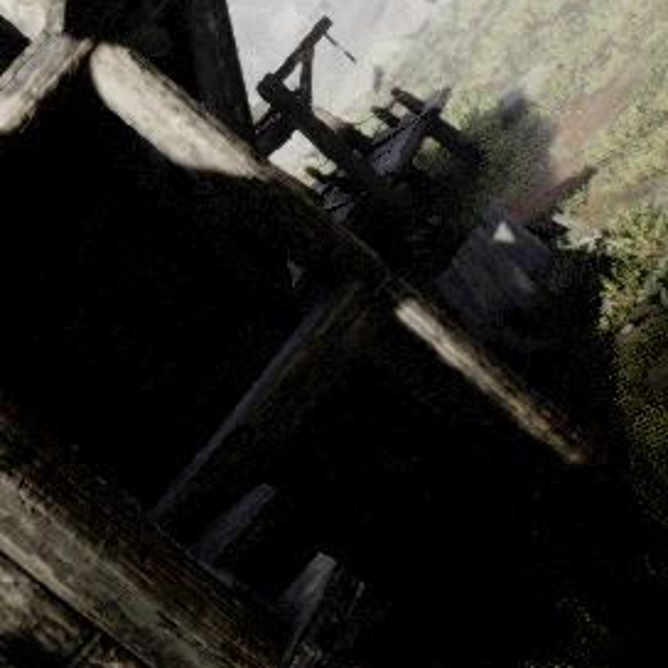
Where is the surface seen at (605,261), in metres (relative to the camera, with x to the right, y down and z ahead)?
(2.88, -0.72, 9.92)

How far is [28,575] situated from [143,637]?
1.59 ft

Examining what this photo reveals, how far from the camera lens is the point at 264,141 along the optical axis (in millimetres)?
22183

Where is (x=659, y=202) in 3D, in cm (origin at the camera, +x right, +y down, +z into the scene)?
(363, -144, 1064)

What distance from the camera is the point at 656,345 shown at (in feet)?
26.7

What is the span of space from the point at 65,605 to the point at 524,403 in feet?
13.9

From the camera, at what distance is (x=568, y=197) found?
1325cm

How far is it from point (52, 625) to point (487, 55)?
77.2 feet

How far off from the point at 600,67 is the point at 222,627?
15.4m

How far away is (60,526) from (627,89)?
13.6 metres

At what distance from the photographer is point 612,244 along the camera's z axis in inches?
394

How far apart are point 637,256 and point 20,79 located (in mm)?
7410

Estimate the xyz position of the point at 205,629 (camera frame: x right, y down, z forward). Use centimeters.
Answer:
(-48, 110, 277)

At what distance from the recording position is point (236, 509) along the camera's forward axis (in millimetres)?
4634

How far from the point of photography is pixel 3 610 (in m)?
2.58

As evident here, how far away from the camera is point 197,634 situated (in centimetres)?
274

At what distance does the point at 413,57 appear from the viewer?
100 feet

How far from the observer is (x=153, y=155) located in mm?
11356
